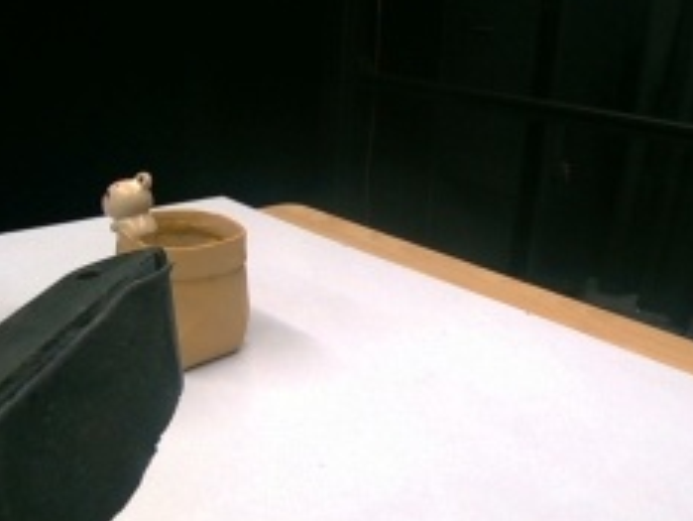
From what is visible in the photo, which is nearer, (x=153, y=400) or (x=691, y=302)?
(x=153, y=400)

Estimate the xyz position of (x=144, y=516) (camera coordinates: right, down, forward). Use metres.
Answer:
(-0.082, 0.106, 0.288)

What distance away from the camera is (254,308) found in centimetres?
48.4

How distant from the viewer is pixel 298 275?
549mm

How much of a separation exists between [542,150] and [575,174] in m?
0.18

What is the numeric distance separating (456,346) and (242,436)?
0.16 m

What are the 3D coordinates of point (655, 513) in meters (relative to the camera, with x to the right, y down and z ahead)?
(0.145, 0.119, 0.291)

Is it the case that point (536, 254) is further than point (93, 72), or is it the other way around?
point (536, 254)

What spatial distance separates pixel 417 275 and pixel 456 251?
1234mm

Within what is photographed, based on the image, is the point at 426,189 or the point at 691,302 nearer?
the point at 426,189

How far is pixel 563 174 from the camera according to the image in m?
1.64

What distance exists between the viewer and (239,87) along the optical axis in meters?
1.22

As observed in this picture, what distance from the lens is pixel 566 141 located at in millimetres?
1607

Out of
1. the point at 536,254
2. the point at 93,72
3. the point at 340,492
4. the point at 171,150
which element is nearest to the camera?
the point at 340,492

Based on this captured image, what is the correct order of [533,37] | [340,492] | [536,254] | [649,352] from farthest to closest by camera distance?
[536,254] > [533,37] > [649,352] > [340,492]

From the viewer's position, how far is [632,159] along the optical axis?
201.3 cm

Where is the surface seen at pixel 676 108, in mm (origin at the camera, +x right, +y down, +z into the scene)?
(1031, -473, 1881)

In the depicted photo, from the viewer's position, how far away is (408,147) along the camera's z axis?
5.372 feet

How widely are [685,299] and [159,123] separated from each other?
1743 millimetres

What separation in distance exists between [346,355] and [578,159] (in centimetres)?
146.7

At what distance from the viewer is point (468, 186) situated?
1699mm

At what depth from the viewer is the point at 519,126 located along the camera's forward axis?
5.210ft

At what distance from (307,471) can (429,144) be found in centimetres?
135.3
